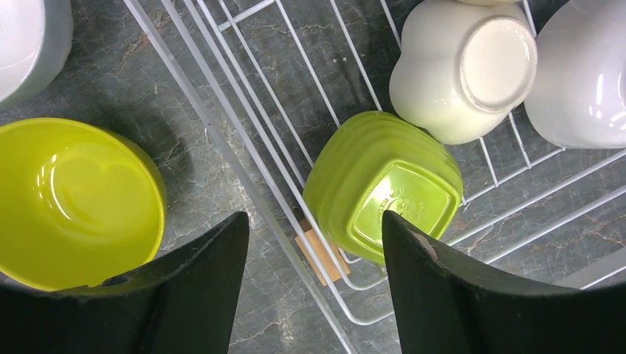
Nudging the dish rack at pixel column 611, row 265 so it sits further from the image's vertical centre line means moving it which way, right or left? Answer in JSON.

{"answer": "right"}

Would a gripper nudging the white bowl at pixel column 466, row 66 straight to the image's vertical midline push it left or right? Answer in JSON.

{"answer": "left"}

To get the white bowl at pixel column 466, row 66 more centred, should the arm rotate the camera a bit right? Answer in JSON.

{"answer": "yes"}

